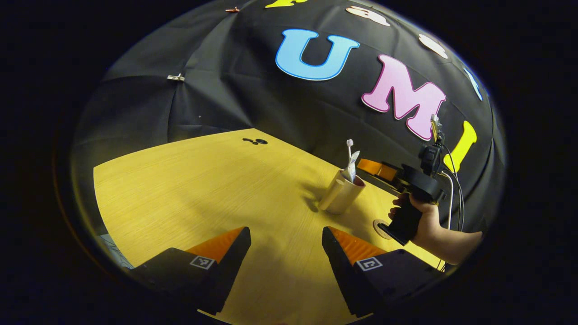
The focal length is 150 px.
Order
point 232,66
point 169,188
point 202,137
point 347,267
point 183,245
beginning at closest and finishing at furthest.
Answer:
point 347,267 → point 183,245 → point 169,188 → point 202,137 → point 232,66

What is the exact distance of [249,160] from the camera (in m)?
0.420

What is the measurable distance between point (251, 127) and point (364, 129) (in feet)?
1.789

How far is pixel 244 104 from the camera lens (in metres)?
0.625

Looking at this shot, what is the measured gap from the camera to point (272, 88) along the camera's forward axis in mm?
549

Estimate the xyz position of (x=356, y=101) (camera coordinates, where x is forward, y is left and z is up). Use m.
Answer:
(0.452, -0.256, 0.276)

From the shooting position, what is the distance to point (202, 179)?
269 millimetres

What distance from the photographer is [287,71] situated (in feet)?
1.543

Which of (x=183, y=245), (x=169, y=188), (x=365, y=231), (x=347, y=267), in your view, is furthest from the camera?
(x=365, y=231)

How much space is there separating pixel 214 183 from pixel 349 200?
0.301 meters

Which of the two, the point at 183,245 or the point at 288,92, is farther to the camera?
the point at 288,92

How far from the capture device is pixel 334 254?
3.73 inches

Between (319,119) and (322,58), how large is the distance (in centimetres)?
29.9

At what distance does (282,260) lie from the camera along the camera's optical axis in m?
0.175

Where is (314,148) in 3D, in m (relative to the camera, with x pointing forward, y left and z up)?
(0.636, -0.117, 0.092)

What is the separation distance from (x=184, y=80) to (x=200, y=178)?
63.1cm

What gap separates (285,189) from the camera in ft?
1.154

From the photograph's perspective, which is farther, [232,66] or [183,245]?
[232,66]

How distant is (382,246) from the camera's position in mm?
247

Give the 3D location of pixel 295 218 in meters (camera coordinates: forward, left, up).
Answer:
(0.273, -0.014, -0.118)

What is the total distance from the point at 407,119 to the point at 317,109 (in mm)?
374

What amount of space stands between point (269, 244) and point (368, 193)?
0.450m

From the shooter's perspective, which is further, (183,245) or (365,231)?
(365,231)
